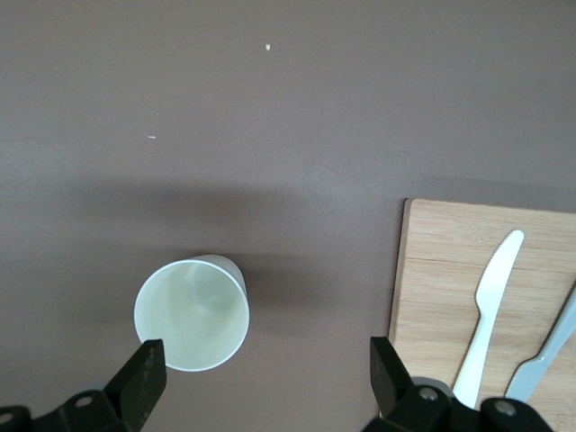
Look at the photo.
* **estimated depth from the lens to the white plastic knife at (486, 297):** 302 mm
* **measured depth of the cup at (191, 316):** 291 mm
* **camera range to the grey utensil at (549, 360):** 308 mm
